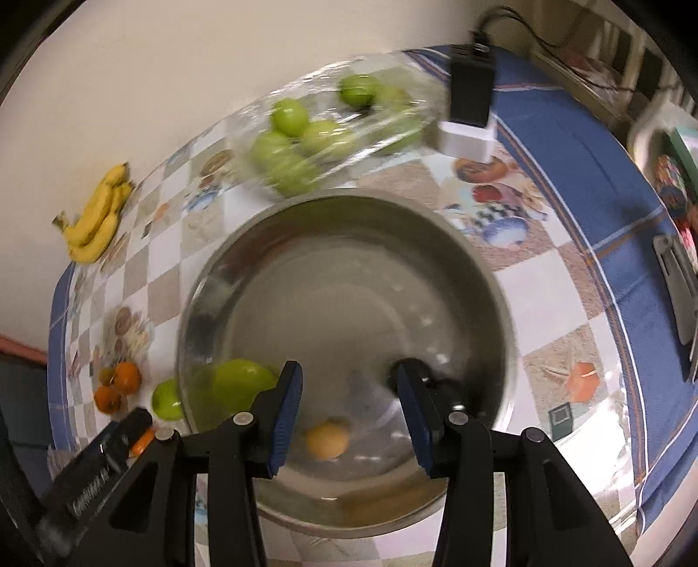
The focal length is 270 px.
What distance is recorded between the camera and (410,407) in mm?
92

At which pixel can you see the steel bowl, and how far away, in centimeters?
(480, 262), 14.3 centimeters

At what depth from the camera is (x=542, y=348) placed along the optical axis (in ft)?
0.481

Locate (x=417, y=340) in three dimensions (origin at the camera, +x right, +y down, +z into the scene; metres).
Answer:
(0.046, 0.027, 0.171)

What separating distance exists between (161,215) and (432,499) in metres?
0.422

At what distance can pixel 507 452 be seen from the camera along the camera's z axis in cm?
6.3

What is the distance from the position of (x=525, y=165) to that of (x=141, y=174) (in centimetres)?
59.0

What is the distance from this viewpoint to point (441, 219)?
15.6cm

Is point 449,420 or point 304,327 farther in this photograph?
point 304,327

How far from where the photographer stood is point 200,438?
0.229 ft

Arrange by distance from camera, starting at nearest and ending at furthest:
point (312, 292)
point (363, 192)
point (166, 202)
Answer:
point (363, 192)
point (312, 292)
point (166, 202)

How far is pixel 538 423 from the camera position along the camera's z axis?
0.437 feet

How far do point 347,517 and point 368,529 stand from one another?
0.062ft

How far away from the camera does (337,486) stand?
0.508 ft

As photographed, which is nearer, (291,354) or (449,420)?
(449,420)

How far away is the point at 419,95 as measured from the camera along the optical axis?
0.593 ft

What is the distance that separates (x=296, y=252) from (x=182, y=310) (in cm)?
13.8

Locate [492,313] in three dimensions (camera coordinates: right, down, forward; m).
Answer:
(0.082, 0.008, 0.136)
